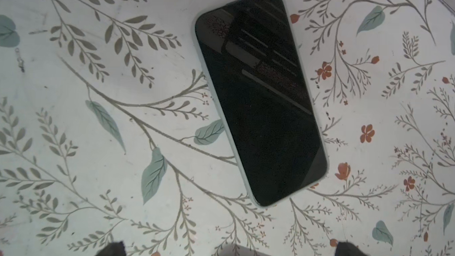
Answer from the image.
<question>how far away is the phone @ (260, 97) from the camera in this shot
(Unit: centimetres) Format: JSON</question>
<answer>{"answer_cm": 17.4}</answer>
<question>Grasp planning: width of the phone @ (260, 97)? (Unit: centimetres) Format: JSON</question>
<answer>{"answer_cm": 7.3}</answer>
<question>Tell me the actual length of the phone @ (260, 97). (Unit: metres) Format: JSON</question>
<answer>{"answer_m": 0.146}</answer>
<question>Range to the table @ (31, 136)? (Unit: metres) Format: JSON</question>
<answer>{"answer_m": 0.150}</answer>
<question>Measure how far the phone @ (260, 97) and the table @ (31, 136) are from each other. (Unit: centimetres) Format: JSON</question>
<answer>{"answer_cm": 15.9}</answer>
